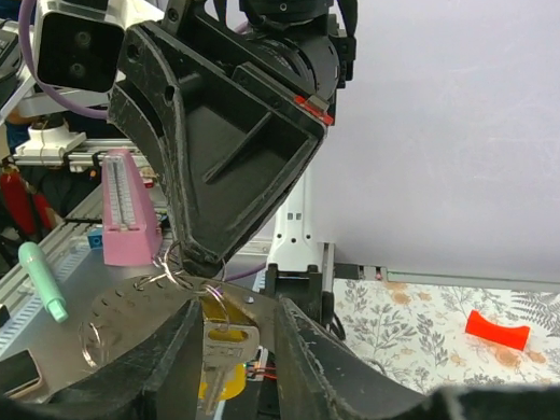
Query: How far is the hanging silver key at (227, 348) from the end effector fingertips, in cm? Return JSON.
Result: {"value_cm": 1.7}
